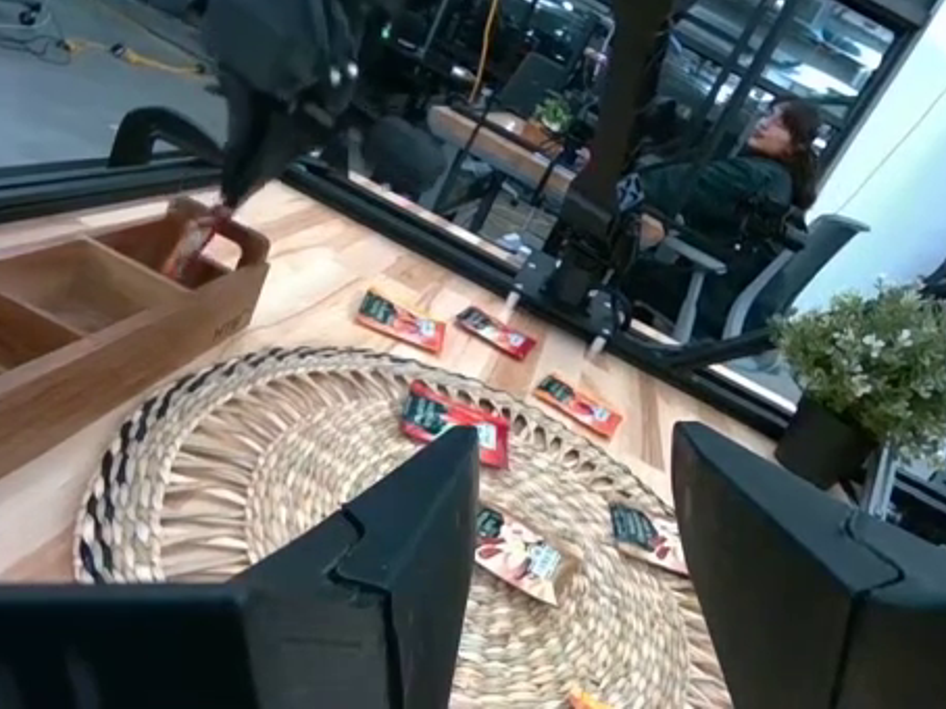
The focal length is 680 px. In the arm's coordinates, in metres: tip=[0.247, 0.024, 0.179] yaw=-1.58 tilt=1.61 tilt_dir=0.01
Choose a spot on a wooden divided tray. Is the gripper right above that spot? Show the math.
Wooden divided tray: at (11, 345)
Going straight down, the gripper lands: below the image
Error right in the image ≈ -0.203 m
Error up in the image ≈ 0.204 m
Image right, in the arm's axes = (cos(yaw), sin(yaw)) = (cos(-1.58), sin(-1.58)) = (-0.009, -1.000)
Image up, in the arm's axes = (-sin(yaw), cos(yaw)) = (1.000, -0.009)
Move = error right × image right + error up × image up = -0.203 × (-0.009, -1.000) + 0.204 × (1.000, -0.009) = (0.206, 0.201) m
Target = tip + move = (0.247, 0.024) + (0.206, 0.201) = (0.453, 0.225) m
Length of the move = √(0.206² + 0.201²) = 0.288 m
Lined up (within 0.02 m)? 0.288 ≥ 0.02, so no
